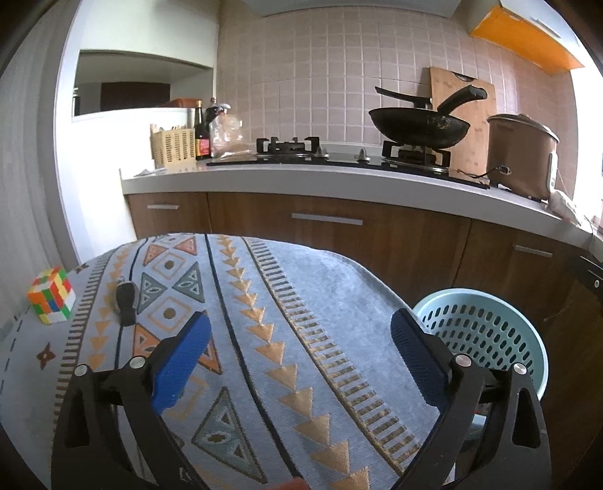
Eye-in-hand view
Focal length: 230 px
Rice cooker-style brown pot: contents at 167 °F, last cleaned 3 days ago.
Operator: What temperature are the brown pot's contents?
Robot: The brown pot's contents are at 167 °F.
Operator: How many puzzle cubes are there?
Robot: Just one
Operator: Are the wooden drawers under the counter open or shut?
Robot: The wooden drawers under the counter are shut.
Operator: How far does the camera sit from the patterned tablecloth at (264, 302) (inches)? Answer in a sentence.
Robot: In this image, the depth of the patterned tablecloth at (264, 302) is roughly 9.9 inches.
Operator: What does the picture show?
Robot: A gripper's two jaws reach over a patterned blue-grey cloth with a colourful puzzle cube on it, in front of a curved kitchen counter with a stove, a wok and a large pot.
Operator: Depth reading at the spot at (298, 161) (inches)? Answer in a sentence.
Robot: From the lens, the spot at (298, 161) is about 19.5 inches away.
